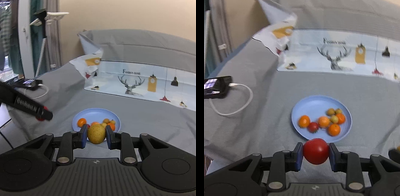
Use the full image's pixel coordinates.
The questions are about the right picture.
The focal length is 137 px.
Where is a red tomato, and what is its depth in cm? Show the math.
Pixel: (316, 151)
Endpoints: (316, 138), (316, 165)
Span in the image = 165 - 138 = 27 px
Real span ~ 2.8 cm
Distance from the camera = focal length * real span / span in the image = 137 * 2.8 / 27 = 14.2 cm
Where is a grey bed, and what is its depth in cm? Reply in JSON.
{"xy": [384, 107], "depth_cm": 52.3}
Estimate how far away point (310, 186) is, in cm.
6.0
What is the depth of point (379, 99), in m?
0.55
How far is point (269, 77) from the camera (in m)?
0.51
